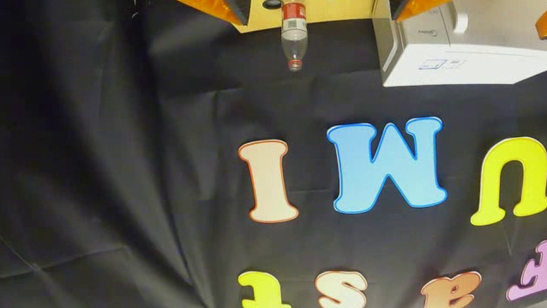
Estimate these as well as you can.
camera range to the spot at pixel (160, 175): 0.854 metres
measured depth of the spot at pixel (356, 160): 0.780 metres
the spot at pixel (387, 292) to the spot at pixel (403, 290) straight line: 0.055 metres
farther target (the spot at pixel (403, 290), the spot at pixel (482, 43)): the spot at pixel (403, 290)
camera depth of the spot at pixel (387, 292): 0.800 metres
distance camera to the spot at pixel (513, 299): 0.638 metres
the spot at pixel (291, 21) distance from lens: 0.569 metres
